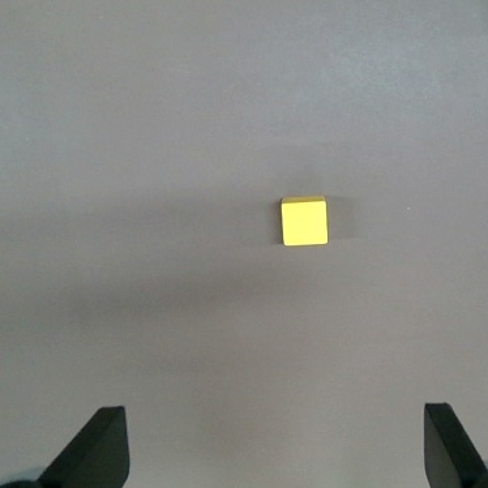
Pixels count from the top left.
The gap from the gripper tips to the yellow block at (302, 214) is around 41 centimetres.
